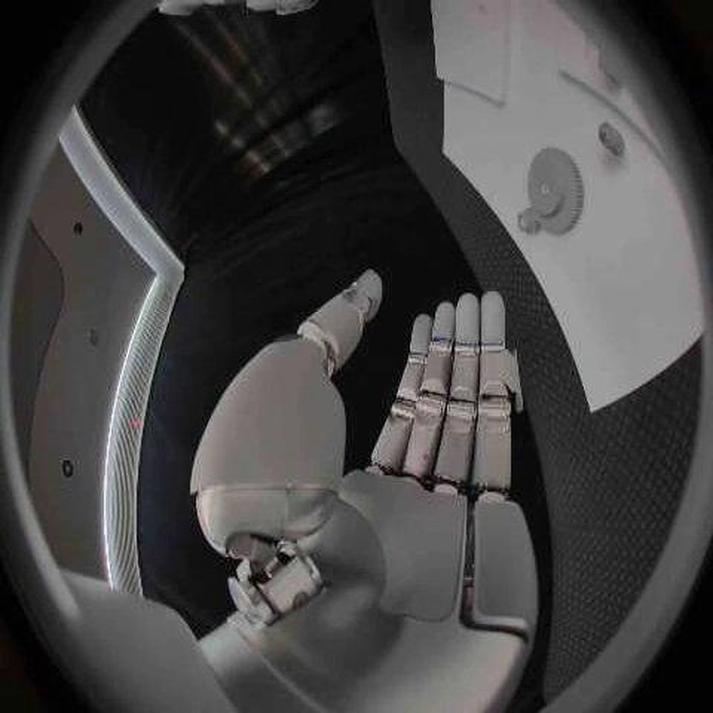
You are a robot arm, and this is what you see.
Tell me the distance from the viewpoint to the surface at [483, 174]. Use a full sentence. Looking through the camera, the surface at [483, 174] is about 6.4 inches away.
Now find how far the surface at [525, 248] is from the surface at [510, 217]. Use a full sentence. The surface at [510, 217] and the surface at [525, 248] are 1.2 inches apart.
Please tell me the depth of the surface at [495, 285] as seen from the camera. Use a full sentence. The surface at [495, 285] sits 8.4 inches from the camera.
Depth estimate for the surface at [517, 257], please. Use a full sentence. Relative to the camera, the surface at [517, 257] sits at a depth of 6.3 inches.
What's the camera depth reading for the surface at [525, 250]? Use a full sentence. The distance between the lens and the surface at [525, 250] is 5.6 inches.
